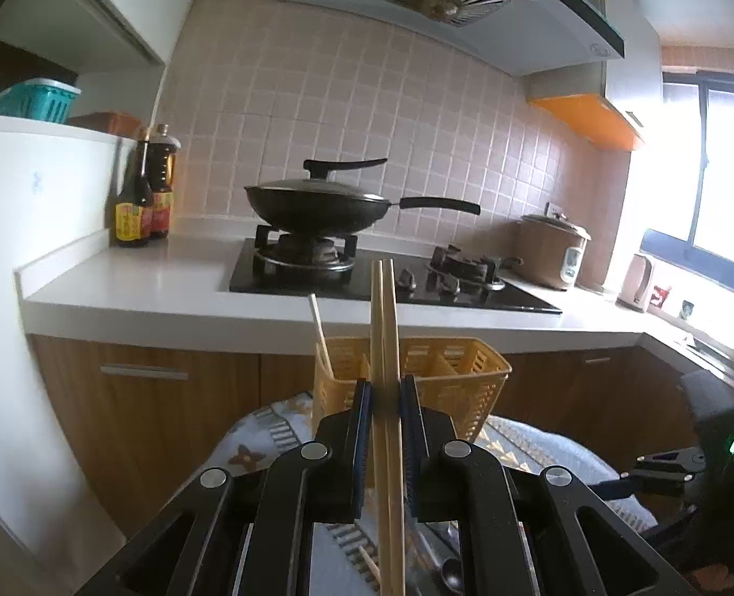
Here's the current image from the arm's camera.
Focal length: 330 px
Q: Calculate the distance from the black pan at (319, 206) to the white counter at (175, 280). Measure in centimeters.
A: Approx. 27.8 centimeters.
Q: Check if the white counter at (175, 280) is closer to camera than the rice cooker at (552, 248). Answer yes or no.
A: Yes.
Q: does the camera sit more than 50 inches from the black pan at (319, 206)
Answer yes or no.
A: No.
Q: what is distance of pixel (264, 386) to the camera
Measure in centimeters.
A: Approx. 44.0 centimeters.
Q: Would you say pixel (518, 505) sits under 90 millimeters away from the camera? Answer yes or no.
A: Yes.
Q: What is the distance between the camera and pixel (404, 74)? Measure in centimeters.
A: Approx. 86.0 centimeters.
